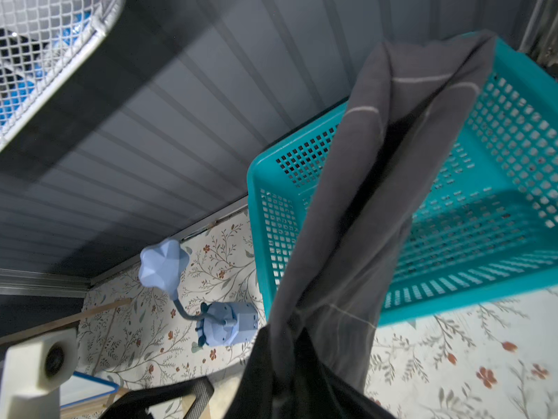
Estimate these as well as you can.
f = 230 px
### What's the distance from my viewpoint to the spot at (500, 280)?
~19.4 centimeters

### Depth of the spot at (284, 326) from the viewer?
~7.7 centimeters

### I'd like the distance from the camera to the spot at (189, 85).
~29.4 centimeters

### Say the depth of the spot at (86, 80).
~27.5 centimeters

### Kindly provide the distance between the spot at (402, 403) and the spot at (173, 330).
~43.9 centimeters

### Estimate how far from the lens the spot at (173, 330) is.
~51.0 centimeters

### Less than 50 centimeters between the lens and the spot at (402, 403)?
yes

